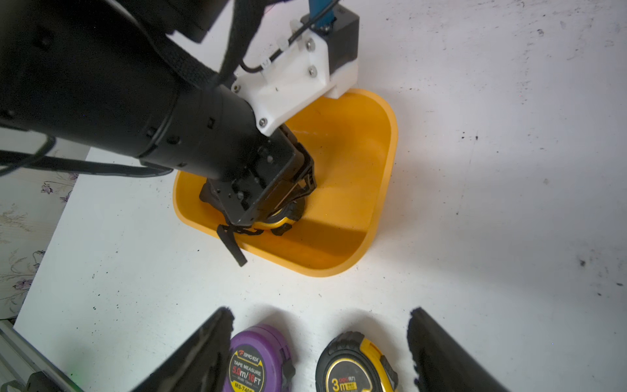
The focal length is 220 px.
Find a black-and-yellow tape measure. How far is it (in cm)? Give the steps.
Pixel: (353, 366)
Endpoints: (318, 361), (388, 361)
Apparent size = 388 - 318 = 70 px
Actual size ≈ 5.6 cm
Depth = focal length × actual size / apparent size = 220 × 5.6 / 70 = 17.6 cm
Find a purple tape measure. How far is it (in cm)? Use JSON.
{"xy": [262, 370], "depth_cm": 20.0}
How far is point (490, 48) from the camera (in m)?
0.237
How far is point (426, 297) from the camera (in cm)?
19.7
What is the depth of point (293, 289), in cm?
24.3
